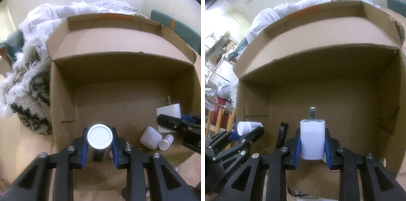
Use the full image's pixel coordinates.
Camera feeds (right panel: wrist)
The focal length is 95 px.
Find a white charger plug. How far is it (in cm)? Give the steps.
Location: (312, 139)
Opposite edges: (300, 133), (325, 133)
Apparent size = 325 − 300 = 25 px
Real size ≈ 2.6 cm
Distance = focal length × real size ÷ apparent size = 95 × 2.6 ÷ 25 = 9.9 cm
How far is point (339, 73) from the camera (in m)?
0.15
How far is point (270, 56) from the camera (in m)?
0.13
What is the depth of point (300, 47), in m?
0.10
